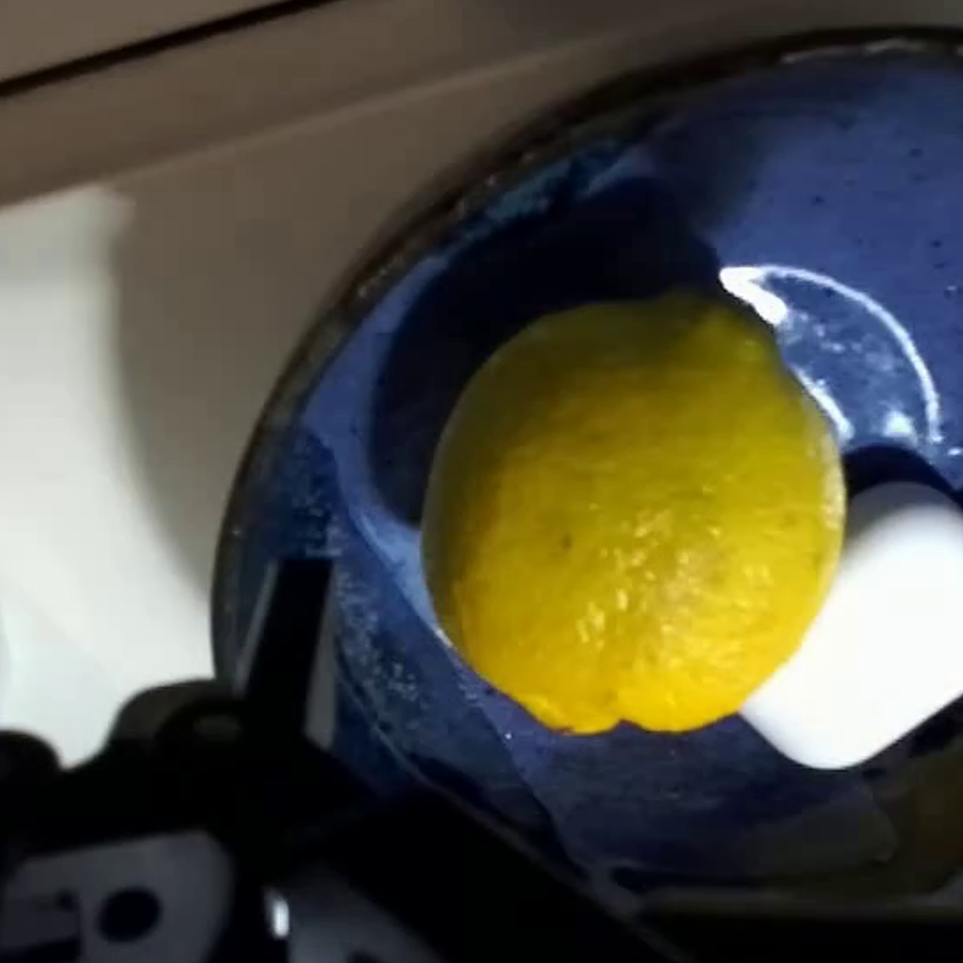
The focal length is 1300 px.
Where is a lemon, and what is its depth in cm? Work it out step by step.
Pixel: (639, 498)
Edges: (629, 304), (637, 725)
Size in the image = √((637 − 629)² + (725 − 304)²) = 421 px
True size ≈ 6.9 cm
Depth = focal length × true size / size in the image = 1300 × 6.9 / 421 = 21.3 cm
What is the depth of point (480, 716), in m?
0.286
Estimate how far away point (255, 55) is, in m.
0.329
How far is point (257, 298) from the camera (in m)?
0.247
